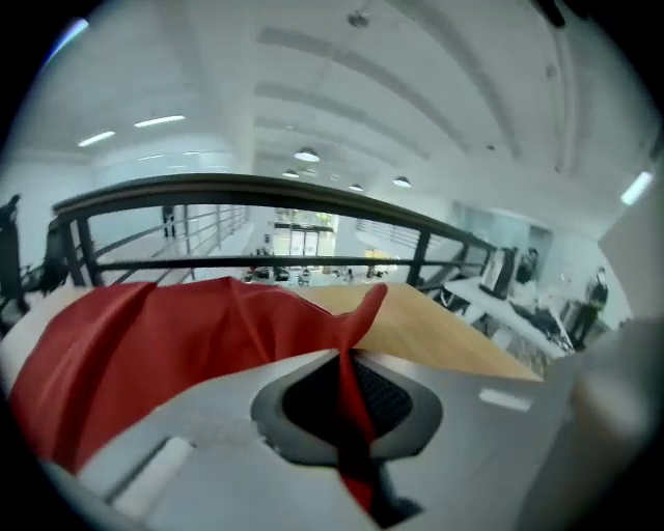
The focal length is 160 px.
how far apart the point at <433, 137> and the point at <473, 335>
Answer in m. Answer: 5.55 m.
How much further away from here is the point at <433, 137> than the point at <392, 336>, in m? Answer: 2.98 m.
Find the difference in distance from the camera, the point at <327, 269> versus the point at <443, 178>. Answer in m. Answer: 5.36 m.
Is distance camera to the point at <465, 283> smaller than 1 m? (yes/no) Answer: Yes.
